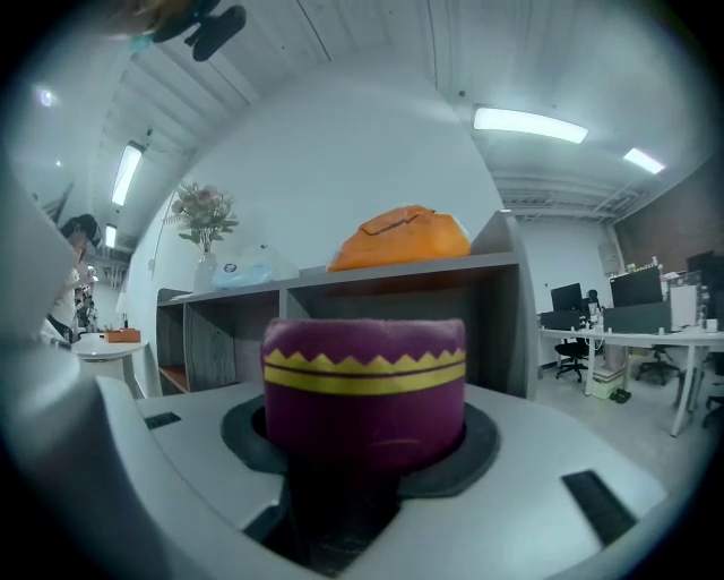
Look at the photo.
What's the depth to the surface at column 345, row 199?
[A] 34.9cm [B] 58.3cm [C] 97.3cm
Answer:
[A]
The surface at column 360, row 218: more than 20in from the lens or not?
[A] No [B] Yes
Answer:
[A]
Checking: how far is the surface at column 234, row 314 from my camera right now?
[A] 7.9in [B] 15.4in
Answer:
[B]
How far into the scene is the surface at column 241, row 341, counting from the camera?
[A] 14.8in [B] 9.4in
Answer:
[A]
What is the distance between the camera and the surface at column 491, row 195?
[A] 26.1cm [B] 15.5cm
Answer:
[A]
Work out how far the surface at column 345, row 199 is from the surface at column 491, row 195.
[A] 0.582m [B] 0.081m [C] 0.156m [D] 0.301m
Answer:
[D]
